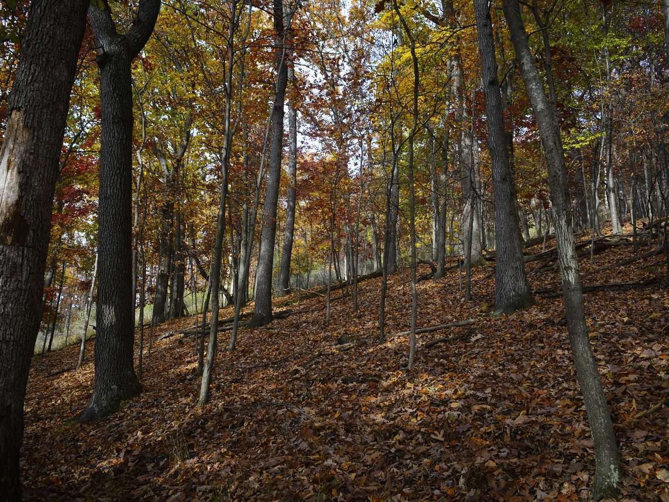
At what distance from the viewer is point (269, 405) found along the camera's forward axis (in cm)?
553

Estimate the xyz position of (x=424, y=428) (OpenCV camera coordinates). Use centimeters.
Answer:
(101, 199, 402)

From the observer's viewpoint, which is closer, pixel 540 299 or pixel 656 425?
pixel 656 425

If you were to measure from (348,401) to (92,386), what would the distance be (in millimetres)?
7032

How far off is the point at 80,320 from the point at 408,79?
155ft

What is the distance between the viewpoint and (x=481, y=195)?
8.54 metres

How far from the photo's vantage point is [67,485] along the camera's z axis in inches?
163

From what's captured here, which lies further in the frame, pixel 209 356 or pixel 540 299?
pixel 540 299

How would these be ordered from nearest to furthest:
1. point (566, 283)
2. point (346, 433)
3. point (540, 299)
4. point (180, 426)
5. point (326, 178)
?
point (566, 283), point (346, 433), point (180, 426), point (540, 299), point (326, 178)

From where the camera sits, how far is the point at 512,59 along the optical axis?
11.1m

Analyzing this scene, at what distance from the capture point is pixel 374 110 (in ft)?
33.2

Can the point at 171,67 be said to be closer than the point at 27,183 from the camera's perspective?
No

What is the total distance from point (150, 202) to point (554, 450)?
10945 mm

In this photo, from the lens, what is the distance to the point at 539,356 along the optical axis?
5115 mm

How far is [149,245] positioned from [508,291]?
17.3m

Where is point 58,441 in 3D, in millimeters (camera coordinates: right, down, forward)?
(-4282, 2957, 5441)

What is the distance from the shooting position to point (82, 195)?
1339cm

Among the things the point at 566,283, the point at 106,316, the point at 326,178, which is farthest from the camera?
the point at 326,178

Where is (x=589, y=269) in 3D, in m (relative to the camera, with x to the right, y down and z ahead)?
(6.26, 0.45, 8.83)

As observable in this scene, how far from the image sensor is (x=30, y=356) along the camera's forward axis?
123 inches

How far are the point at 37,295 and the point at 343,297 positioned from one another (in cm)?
1048

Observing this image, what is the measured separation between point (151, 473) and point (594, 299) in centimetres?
776

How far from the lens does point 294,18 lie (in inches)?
374
